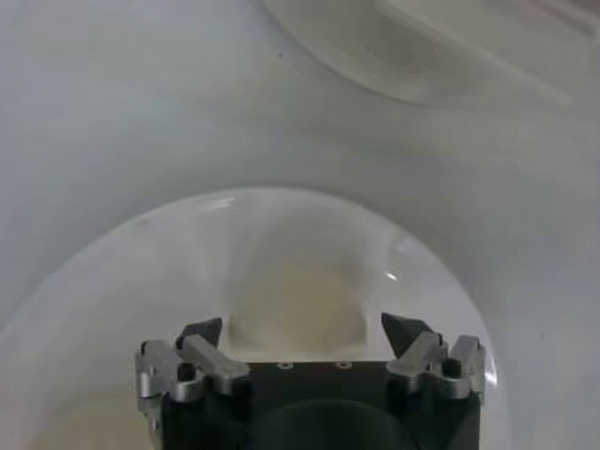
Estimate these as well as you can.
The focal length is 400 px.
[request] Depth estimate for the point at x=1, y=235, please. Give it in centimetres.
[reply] 20.5 centimetres.
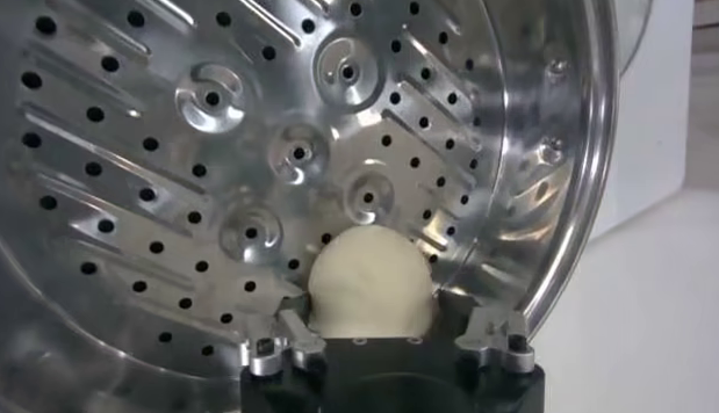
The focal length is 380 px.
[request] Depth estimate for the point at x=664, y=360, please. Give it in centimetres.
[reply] 38.7 centimetres.
